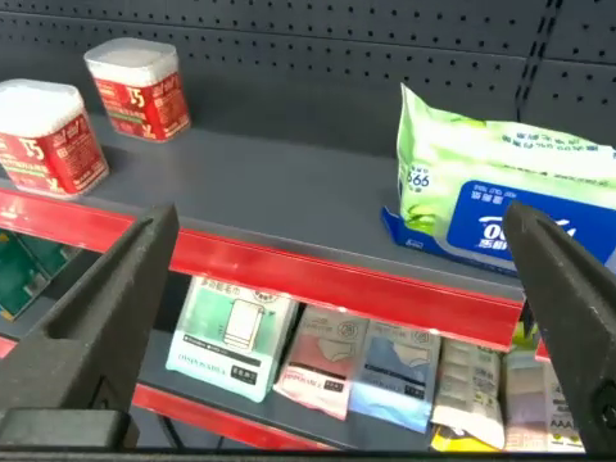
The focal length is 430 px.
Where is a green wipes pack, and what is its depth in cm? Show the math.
Position in the image: (234, 326)
Edges: (180, 319), (281, 352)
Span in pixels = sqrt((281 - 180)^2 + (352 - 319)^2) = 106 px
Physical span ≈ 17.8 cm
Distance = focal length * physical span / span in pixels = 430 * 17.8 / 106 = 72.2 cm
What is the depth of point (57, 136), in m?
0.350
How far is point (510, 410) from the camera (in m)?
0.607
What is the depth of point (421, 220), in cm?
29.7
